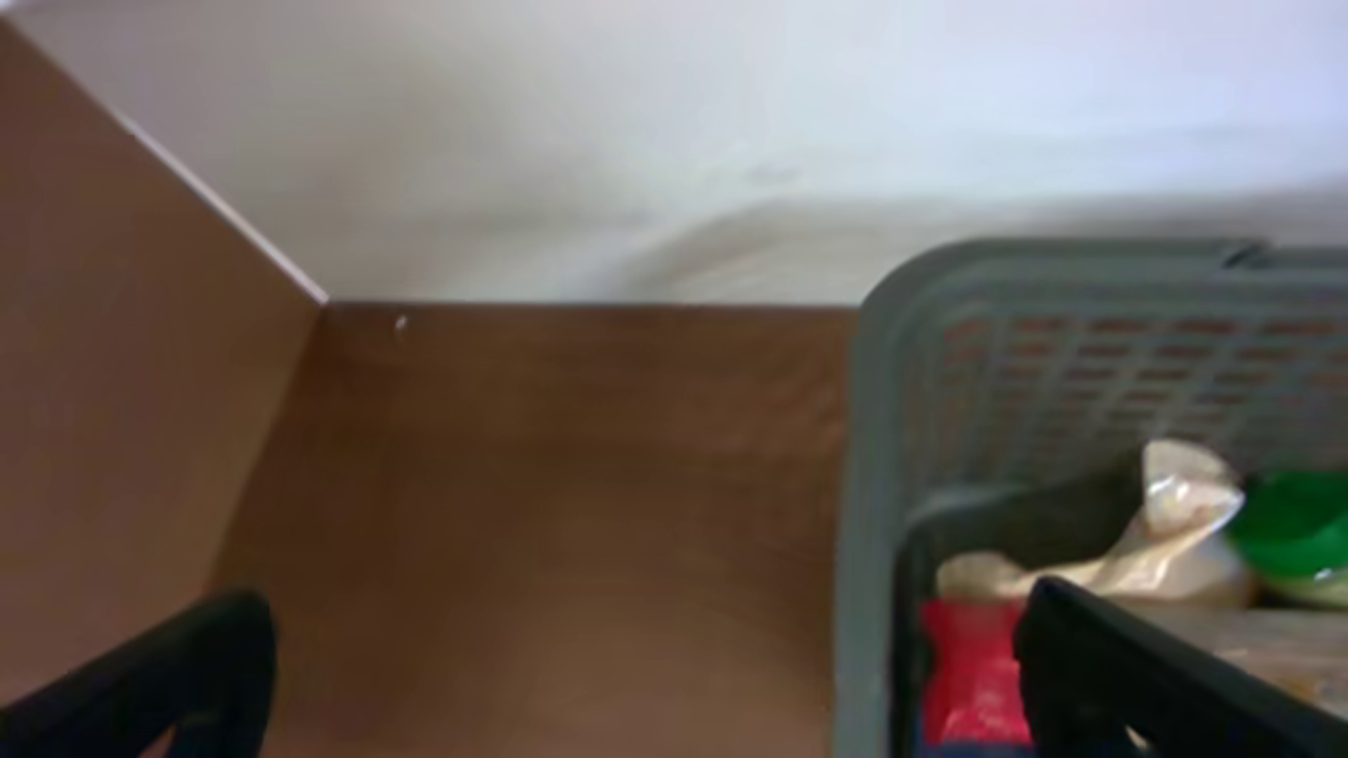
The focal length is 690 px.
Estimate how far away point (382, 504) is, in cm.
64.6
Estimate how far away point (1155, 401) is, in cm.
38.6
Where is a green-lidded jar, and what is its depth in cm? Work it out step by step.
Location: (1290, 527)
Opposite edges: (1287, 472), (1287, 594)
Span in pixels = 594 - 472 = 122 px
Real span ≈ 7.5 cm
Depth = focal length * real span / span in pixels = 690 * 7.5 / 122 = 42.4 cm
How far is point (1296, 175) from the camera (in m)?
0.44
